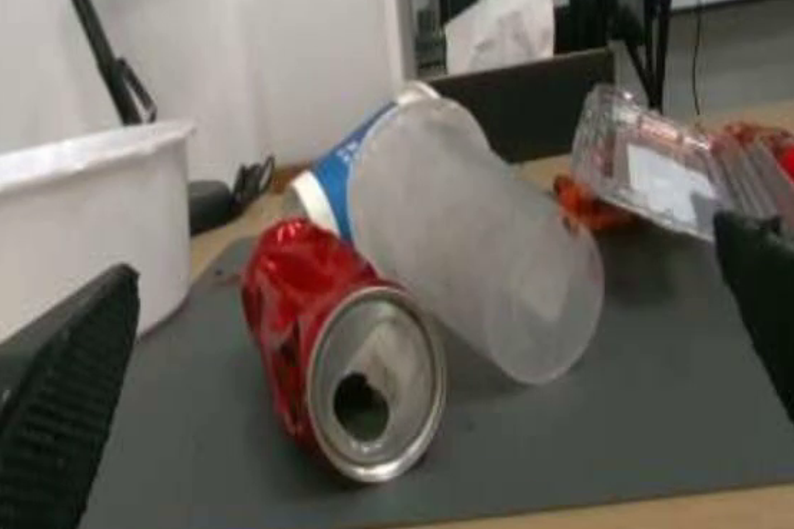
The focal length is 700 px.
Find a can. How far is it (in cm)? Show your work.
Position in the image: (351, 354)
Endpoints: (281, 420), (393, 284)
Apparent size = sqrt((393 - 281)^2 + (420 - 284)^2) = 176 px
Real size: about 6.2 cm
Distance from the camera = focal length * real size / apparent size = 700 * 6.2 / 176 = 24.7 cm
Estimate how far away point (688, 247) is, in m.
0.418
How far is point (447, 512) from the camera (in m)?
0.228
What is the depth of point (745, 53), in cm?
266.4
